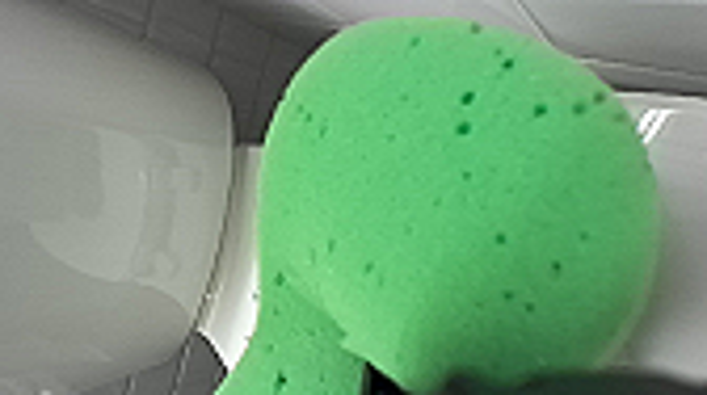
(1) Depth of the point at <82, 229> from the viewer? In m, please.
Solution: About 0.297m from the camera.
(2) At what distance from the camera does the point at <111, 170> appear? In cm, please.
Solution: 30.1cm, roughly.
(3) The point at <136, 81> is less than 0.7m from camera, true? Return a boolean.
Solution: True
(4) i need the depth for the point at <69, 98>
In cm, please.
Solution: I'd estimate 27.4cm.
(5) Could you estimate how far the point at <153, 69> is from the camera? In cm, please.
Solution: Roughly 32.7cm.
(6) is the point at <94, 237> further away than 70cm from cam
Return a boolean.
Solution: False
